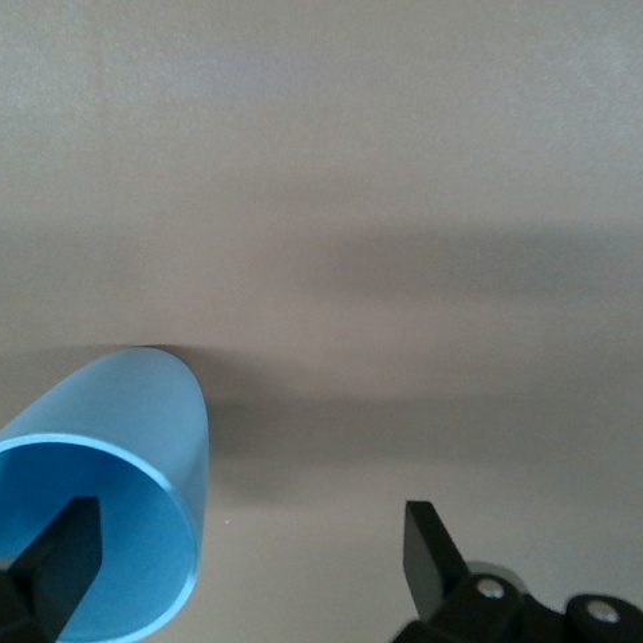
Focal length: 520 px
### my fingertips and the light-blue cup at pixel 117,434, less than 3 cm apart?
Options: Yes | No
No

